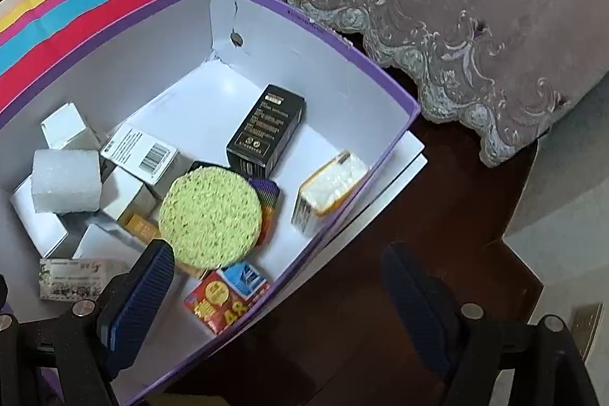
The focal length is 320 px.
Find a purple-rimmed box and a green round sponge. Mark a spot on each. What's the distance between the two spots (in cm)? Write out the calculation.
Purple-rimmed box: pixel (174, 65), depth: about 33.1 cm
Green round sponge: pixel (211, 211), depth: about 23.0 cm
Difference across the image: about 15.6 cm
Depth difference = 33.1 - 23.0 = 10.1 cm
Distance = sqrt(difference across the image^2 + depth difference^2) = sqrt(15.6^2 + 10.1^2) = 18.6 cm
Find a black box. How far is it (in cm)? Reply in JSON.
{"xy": [257, 144], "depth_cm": 27.2}
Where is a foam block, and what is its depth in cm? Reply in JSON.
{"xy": [65, 176], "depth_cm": 20.5}
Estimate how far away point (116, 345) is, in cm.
6.4
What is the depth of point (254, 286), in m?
0.224
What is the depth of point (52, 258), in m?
0.213
